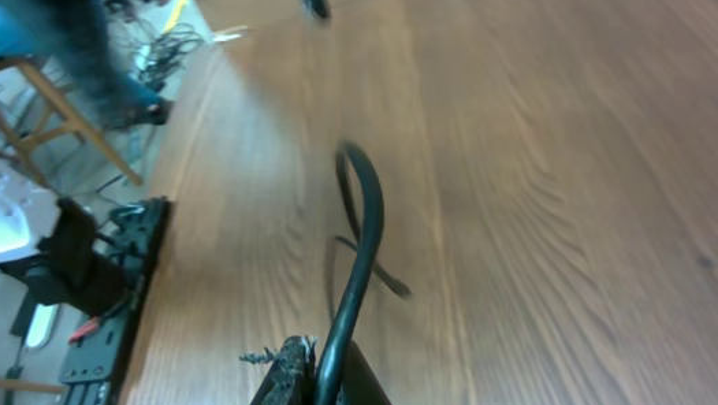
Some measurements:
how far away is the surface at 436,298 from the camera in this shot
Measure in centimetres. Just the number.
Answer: 44.0
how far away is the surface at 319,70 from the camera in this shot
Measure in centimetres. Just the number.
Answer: 72.0
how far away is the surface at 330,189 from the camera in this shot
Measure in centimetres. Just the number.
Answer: 56.0
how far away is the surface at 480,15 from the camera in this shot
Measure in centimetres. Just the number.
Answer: 69.3
